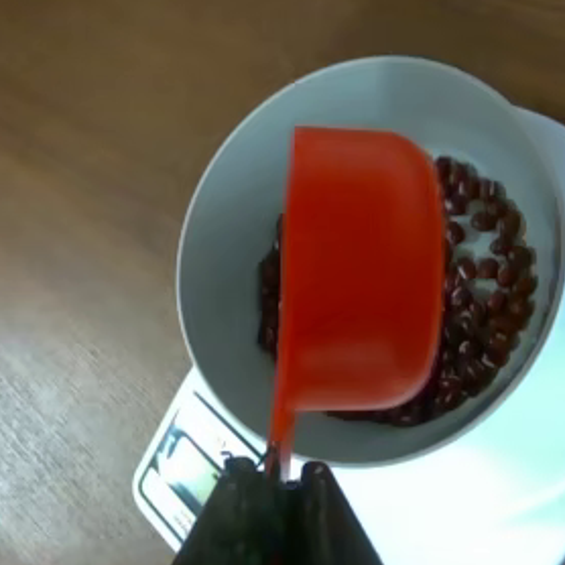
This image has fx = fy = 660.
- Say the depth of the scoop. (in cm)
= 12.9
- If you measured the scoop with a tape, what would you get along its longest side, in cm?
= 5.8
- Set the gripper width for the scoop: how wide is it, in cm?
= 3.1
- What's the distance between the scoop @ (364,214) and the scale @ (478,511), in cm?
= 12.6
